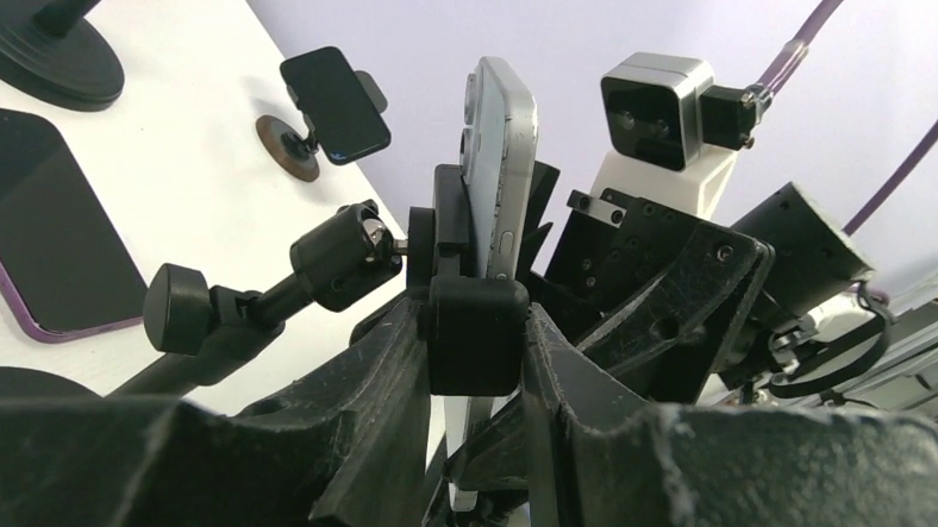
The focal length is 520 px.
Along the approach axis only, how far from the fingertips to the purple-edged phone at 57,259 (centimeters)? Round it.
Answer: 9 cm.
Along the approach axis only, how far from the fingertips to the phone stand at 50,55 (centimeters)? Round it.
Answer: 24 cm.
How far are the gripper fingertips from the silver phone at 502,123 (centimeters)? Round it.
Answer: 6 cm.
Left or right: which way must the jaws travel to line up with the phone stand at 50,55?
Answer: Left.
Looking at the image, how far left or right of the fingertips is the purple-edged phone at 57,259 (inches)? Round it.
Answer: 9 in to the left.
